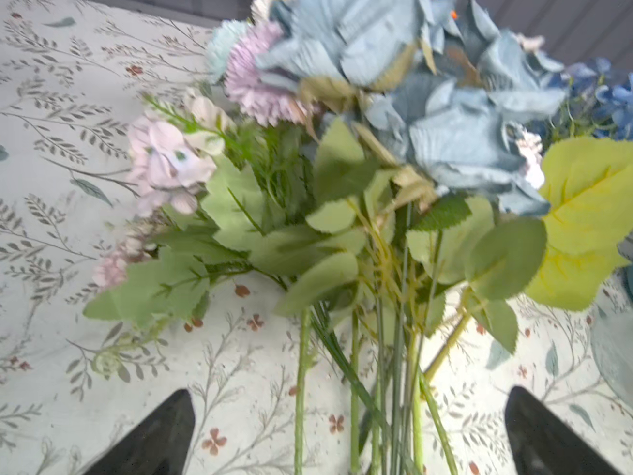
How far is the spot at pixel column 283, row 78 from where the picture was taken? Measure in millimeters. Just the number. 149
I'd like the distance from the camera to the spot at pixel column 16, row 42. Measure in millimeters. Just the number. 338
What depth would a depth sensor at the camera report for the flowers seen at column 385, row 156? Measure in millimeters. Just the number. 153
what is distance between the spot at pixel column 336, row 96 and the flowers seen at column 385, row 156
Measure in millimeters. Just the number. 35
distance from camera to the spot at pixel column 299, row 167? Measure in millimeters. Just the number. 223
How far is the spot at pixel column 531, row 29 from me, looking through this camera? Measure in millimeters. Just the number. 424
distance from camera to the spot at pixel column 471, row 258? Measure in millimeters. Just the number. 170
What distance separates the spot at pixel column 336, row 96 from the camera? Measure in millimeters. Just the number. 148
